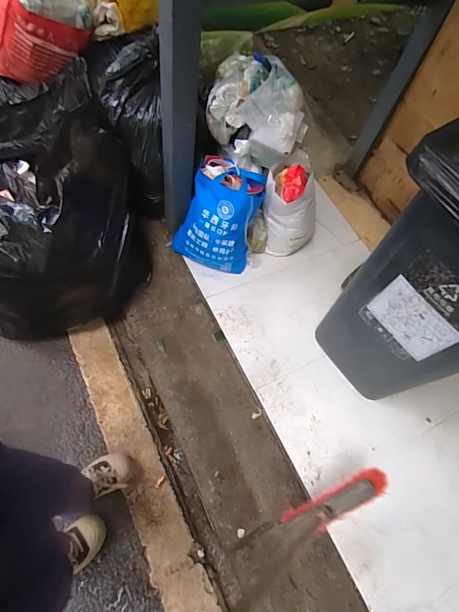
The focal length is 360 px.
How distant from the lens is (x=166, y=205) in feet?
5.088

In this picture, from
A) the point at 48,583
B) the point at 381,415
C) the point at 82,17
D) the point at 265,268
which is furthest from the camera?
the point at 82,17

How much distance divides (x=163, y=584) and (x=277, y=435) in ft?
1.896

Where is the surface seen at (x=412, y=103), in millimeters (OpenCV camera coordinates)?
(828, -917, 1637)

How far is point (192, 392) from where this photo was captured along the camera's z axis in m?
1.356

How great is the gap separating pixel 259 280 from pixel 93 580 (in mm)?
1203

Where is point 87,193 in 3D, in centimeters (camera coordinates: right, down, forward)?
(-44.6, -35.3, 113.8)

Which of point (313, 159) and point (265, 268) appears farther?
point (313, 159)

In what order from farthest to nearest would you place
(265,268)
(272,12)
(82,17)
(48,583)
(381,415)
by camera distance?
(82,17) > (265,268) > (381,415) > (272,12) > (48,583)

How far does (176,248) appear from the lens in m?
1.544

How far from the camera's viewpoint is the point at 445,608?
1112 millimetres

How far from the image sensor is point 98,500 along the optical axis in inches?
47.57

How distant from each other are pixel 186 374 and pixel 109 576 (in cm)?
67.2

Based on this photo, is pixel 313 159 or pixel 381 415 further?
pixel 313 159

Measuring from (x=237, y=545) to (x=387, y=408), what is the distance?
0.712 metres

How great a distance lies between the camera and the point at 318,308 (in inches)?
60.04

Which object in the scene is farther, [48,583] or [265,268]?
[265,268]

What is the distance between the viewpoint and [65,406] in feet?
4.488

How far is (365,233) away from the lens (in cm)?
182.7

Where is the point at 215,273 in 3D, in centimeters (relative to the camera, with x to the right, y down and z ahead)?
(-6.1, -13.9, 156.3)

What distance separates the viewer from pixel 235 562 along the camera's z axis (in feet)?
3.843

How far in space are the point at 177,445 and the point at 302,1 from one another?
153.9 centimetres

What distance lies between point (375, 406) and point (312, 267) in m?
0.653
